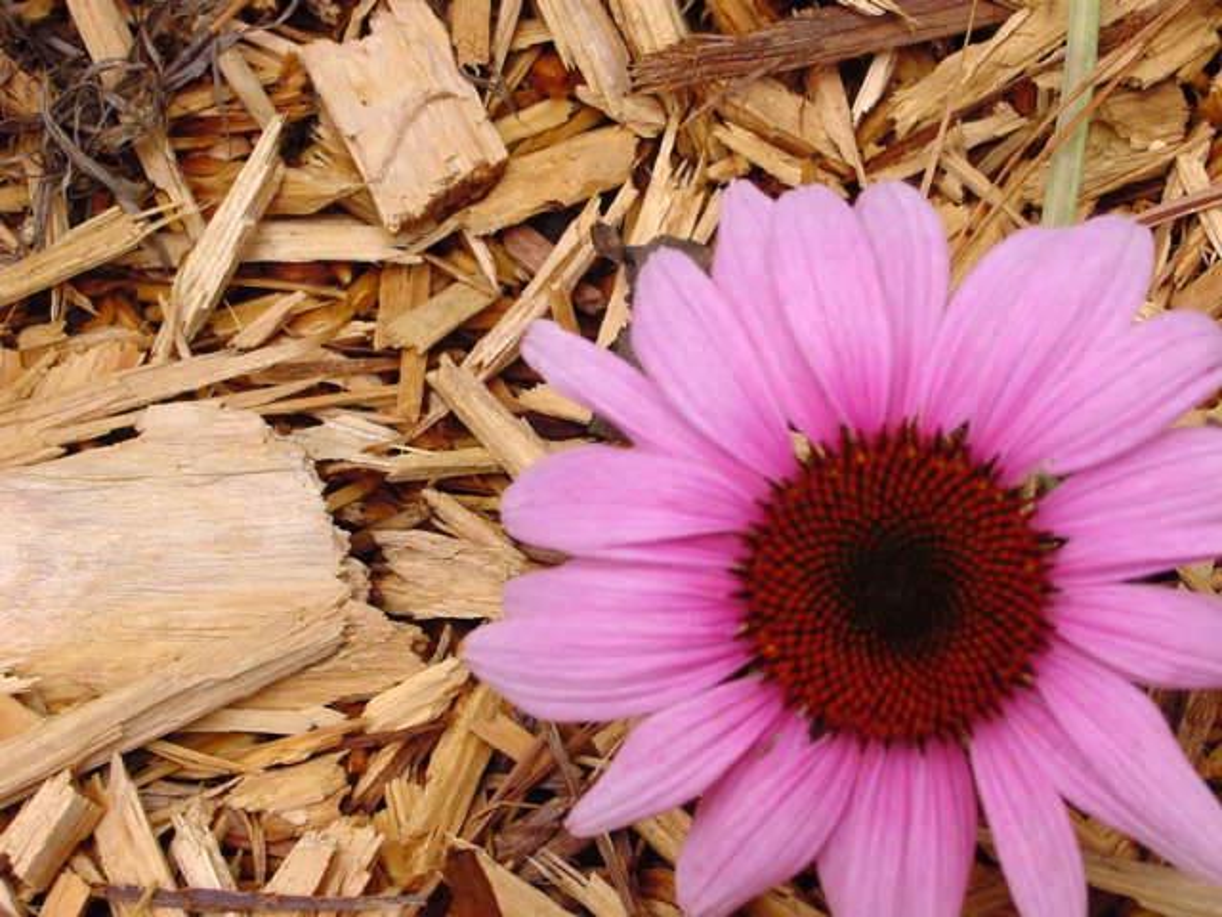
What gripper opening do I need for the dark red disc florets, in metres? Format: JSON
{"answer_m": 0.035}

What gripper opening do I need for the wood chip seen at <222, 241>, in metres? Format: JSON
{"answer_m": 0.006}

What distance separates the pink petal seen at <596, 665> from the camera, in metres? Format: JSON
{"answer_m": 0.265}

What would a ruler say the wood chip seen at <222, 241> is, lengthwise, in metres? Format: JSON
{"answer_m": 0.038}

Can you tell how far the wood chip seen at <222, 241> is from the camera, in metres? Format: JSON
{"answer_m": 0.351}

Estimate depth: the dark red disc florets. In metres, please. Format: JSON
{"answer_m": 0.274}

